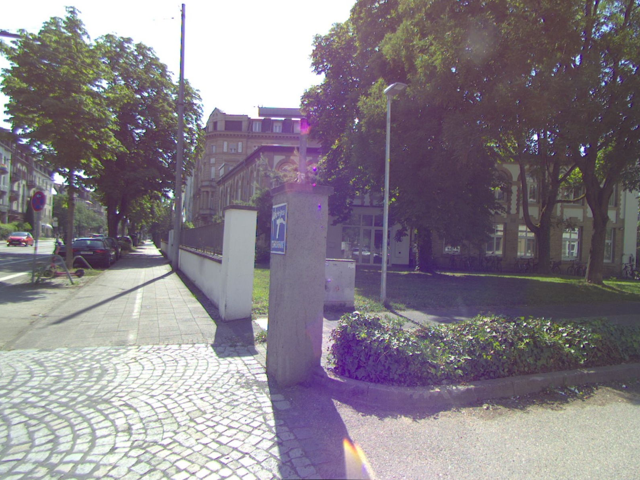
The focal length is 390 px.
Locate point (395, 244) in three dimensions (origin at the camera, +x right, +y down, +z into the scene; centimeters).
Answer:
(485, 26, 2540)

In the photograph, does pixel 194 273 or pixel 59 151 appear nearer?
pixel 194 273

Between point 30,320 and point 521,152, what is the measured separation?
9.34m

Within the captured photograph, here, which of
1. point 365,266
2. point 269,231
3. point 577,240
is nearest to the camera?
point 269,231

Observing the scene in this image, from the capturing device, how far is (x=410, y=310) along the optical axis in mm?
8106

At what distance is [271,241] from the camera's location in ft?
13.5

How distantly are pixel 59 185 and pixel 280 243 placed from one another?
13705 mm

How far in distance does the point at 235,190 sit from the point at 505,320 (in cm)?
3303

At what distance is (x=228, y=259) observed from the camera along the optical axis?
671cm

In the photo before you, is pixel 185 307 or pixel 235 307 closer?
pixel 235 307

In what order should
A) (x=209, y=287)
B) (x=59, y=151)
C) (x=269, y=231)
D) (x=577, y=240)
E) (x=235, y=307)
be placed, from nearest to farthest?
(x=269, y=231), (x=235, y=307), (x=209, y=287), (x=59, y=151), (x=577, y=240)

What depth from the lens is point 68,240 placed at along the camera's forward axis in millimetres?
14601

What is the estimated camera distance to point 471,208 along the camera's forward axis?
16.1 m

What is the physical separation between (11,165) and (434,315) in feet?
313

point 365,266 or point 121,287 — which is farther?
point 365,266

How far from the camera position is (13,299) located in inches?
348

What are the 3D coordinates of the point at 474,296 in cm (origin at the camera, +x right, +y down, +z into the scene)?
(394, 138, 998)

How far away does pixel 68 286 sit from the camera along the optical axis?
11.2 metres

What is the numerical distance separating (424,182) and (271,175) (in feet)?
34.1

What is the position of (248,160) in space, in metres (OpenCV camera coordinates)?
(-5.77, -6.17, 31.95)

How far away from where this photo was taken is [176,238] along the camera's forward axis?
20056 mm

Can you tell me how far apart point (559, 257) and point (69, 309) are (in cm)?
2844

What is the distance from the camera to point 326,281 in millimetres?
8110
